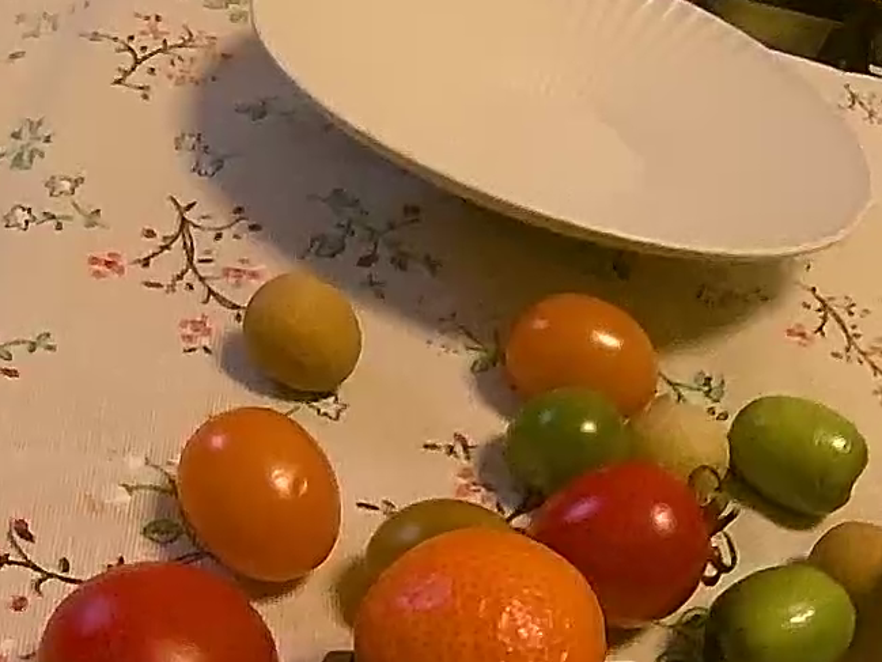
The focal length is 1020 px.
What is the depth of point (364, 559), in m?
0.197
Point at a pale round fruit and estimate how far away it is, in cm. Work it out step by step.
Location: (302, 325)
Edges: (258, 289), (347, 378)
Apparent size = √((347 − 258)² + (378 − 289)²) = 126 px
Actual size ≈ 2.9 cm
Distance = focal length × actual size / apparent size = 1020 × 2.9 / 126 = 23.5 cm
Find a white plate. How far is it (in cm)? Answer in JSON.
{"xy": [574, 98], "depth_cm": 36.1}
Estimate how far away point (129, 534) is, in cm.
19.8
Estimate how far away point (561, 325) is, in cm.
24.1
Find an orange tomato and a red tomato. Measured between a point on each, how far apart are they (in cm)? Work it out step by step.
Orange tomato: at (256, 484), depth ≈ 18.7 cm
Red tomato: at (627, 528), depth ≈ 19.6 cm
Offset in the image plane ≈ 7.1 cm
Depth offset = 19.6 − 18.7 = 0.9 cm
Straight-line distance = √(offset in the image plane² + depth offset²) = √(7.1² + 0.9²) = 7.2 cm
